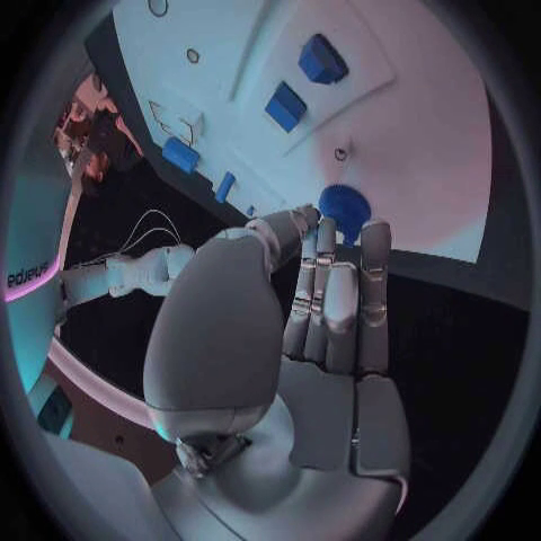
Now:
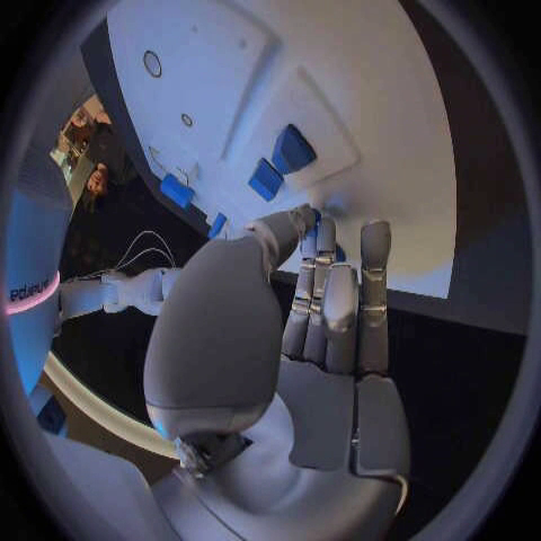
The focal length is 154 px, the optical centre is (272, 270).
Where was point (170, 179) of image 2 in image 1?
[173, 143]
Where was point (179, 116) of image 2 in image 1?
[184, 53]
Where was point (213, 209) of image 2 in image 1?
[220, 169]
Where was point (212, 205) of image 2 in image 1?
[219, 165]
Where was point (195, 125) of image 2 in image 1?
[202, 59]
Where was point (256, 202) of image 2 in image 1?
[270, 149]
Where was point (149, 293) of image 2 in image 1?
[154, 273]
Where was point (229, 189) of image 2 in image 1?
[238, 139]
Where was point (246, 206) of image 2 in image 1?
[257, 158]
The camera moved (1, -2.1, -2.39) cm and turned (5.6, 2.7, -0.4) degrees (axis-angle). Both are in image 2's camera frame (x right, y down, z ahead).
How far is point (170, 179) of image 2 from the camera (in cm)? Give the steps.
In image 1: (173, 143)
Lens distortion: too large to triangulate
Depth by eye ≈ 21.4 cm
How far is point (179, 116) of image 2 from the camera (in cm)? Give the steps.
In image 1: (184, 53)
Lens distortion: too large to triangulate
Depth by eye ≈ 9.5 cm
